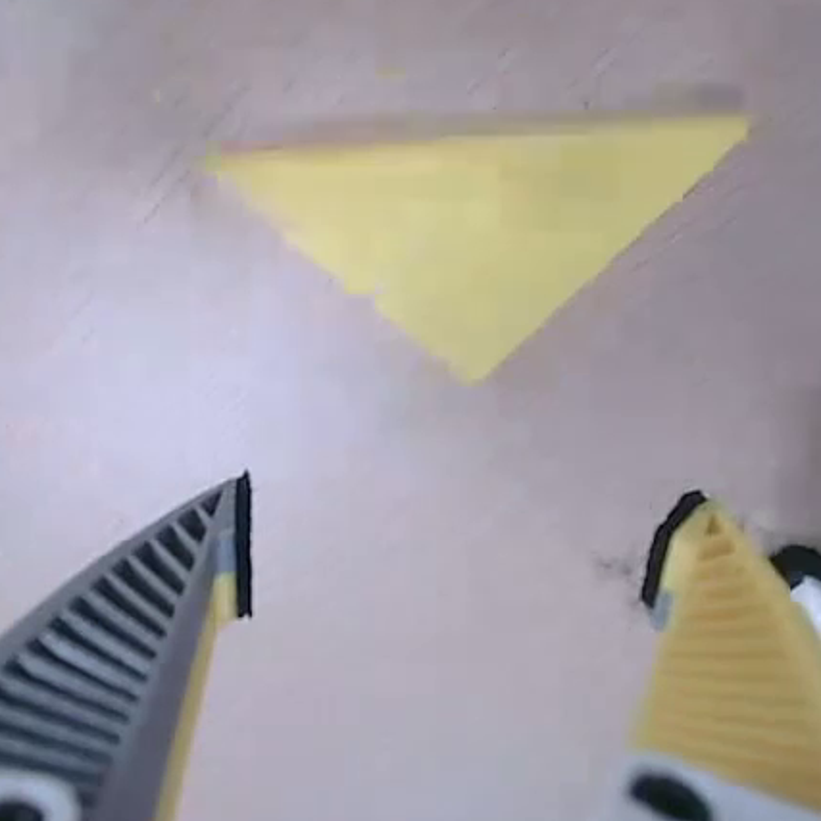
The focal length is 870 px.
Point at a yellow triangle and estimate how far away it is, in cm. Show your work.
Position in the image: (487, 222)
Endpoints: (477, 118), (483, 377)
Size in pixels = sqrt((483 - 477)^2 + (377 - 118)^2) = 259 px
Physical size ≈ 5.1 cm
Depth = focal length * physical size / size in pixels = 870 * 5.1 / 259 = 17.1 cm
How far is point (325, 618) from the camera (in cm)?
20.3
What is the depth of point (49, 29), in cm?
14.0
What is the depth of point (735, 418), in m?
0.19
